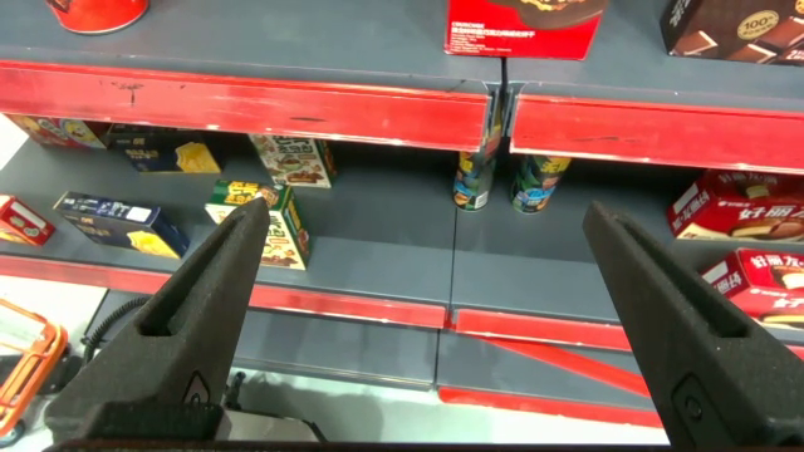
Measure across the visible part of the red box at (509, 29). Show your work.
Real size ≈ 10.4 cm
Edges: (447, 29), (596, 29)
Size in the image = 596 - 447 = 149 px
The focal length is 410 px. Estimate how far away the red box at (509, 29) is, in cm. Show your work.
Depth = focal length · real size / size in the image = 410 · 10.4 / 149 = 28.6 cm
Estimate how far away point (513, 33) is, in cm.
29.0
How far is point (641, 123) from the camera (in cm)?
30.4
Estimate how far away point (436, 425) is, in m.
1.082
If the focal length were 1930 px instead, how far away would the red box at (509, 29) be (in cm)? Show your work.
Depth = focal length · real size / size in the image = 1930 · 10.4 / 149 = 134.7 cm
